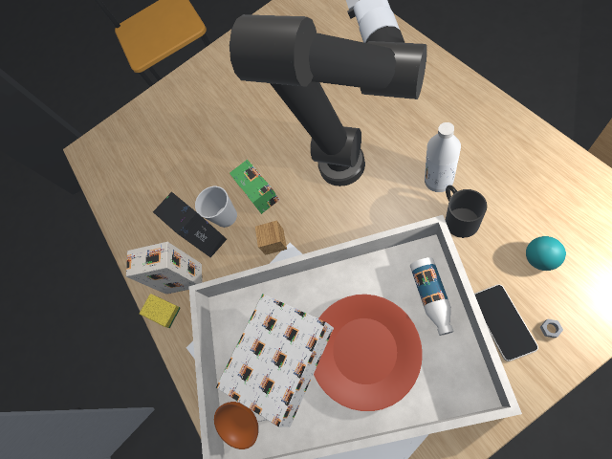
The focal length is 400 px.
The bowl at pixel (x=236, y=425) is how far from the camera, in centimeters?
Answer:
84.7 cm
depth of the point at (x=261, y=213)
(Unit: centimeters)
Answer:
105.7 cm
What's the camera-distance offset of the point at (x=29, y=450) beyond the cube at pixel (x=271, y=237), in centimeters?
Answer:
36.7 cm
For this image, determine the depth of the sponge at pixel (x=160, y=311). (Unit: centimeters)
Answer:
99.2 cm
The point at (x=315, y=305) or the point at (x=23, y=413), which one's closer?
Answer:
The point at (x=315, y=305)
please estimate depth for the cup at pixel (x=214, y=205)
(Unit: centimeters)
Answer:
106.8 cm
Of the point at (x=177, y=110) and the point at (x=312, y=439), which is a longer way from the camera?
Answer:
The point at (x=177, y=110)
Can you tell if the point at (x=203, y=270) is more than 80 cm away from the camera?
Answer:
Yes
